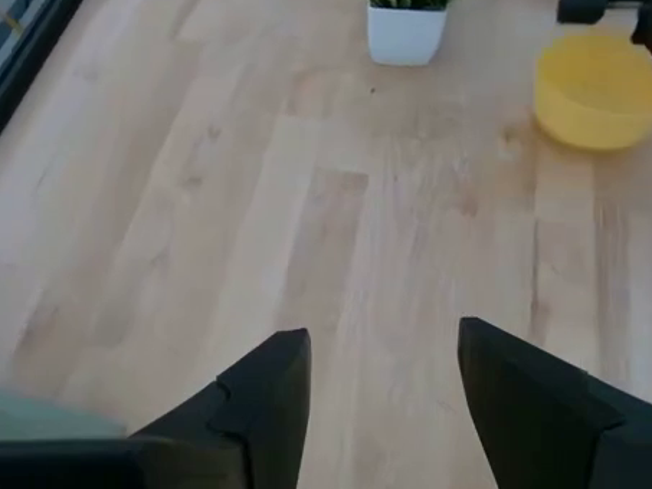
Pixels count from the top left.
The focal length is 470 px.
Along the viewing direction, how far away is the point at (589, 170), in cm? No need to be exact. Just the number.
39
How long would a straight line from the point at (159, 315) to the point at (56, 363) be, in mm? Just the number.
81
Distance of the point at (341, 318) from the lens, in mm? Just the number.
349
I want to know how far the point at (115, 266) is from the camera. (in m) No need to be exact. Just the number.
0.38
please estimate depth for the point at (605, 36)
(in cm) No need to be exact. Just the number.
37
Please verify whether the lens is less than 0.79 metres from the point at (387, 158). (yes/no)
yes
